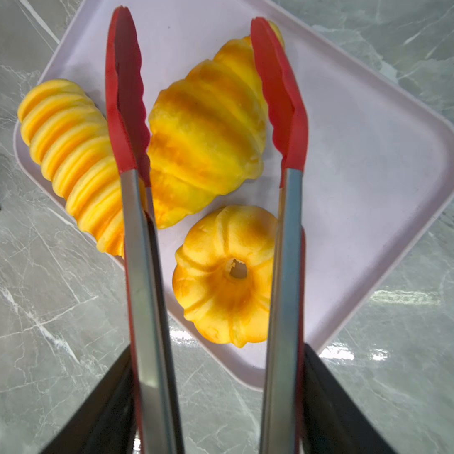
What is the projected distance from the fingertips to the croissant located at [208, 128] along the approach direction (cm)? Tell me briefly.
10.2 centimetres.
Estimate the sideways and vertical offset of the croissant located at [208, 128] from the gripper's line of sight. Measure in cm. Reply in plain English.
0.8 centimetres left and 4.9 centimetres up in the gripper's own frame.
